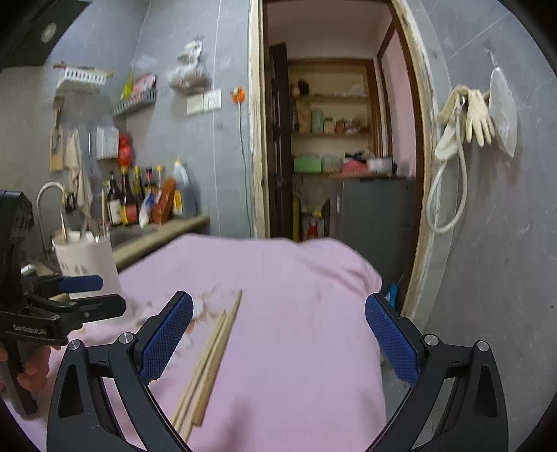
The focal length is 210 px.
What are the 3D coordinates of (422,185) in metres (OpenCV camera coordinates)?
(0.616, -0.196, 0.736)

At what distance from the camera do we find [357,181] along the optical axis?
1072 mm

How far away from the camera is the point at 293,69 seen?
5.661 ft

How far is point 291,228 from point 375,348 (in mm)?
1482

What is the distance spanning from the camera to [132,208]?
76.7cm

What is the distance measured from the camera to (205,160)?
2.751ft

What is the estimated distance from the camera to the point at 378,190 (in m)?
1.06

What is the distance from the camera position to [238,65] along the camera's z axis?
687mm

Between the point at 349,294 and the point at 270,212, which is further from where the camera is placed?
the point at 270,212

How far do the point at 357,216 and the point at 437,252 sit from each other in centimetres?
50.5

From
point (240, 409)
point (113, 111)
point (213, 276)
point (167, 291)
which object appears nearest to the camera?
point (240, 409)

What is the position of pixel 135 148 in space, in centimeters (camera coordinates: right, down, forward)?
(-75.2, -44.9, 89.7)

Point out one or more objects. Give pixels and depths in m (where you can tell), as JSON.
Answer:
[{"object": "hose", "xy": [459, 134]}, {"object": "doorway", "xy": [334, 146], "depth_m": 1.920}]

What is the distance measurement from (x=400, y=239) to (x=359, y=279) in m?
0.99

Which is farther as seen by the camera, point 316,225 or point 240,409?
point 316,225

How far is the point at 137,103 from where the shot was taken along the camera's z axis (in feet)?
2.35

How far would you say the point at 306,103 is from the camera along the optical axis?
1.84 m

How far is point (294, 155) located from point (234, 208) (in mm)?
1324
